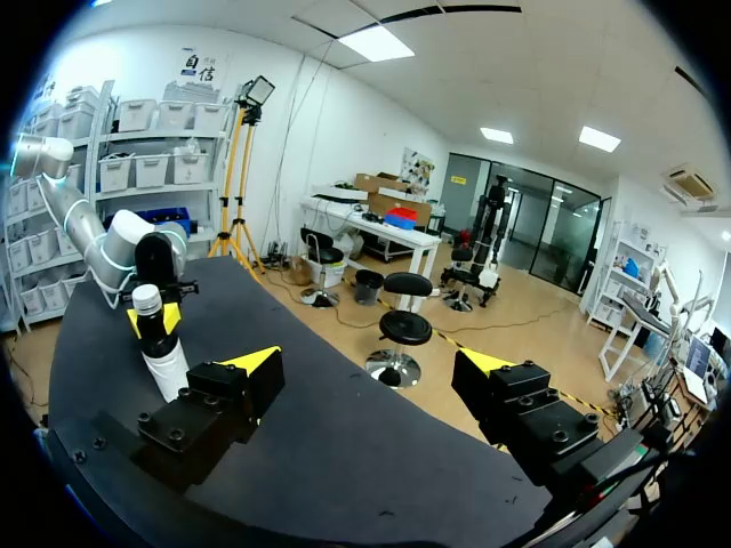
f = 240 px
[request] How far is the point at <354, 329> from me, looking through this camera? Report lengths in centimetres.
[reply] 180.4 centimetres
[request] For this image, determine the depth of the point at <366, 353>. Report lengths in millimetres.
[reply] 1557 millimetres
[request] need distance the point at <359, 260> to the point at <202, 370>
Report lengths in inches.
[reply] 121.7 inches
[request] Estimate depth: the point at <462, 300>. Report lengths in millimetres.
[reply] 2492 millimetres
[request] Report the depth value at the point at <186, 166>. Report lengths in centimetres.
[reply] 118.6 centimetres
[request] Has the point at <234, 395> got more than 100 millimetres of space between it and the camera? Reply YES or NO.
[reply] NO
